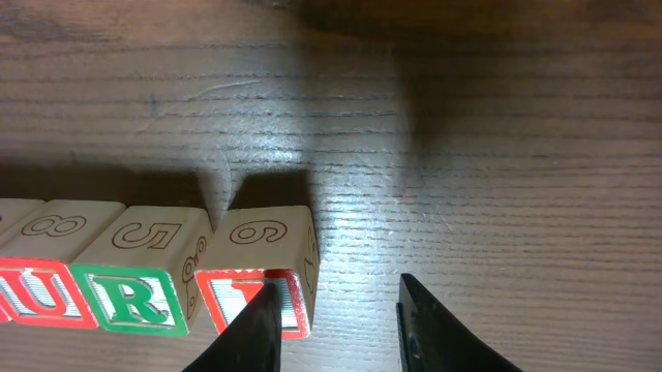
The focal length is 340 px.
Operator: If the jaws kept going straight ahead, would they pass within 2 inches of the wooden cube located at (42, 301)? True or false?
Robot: false
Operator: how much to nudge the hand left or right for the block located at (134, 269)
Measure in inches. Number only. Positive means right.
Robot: -2
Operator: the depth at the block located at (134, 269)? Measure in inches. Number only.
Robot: 4
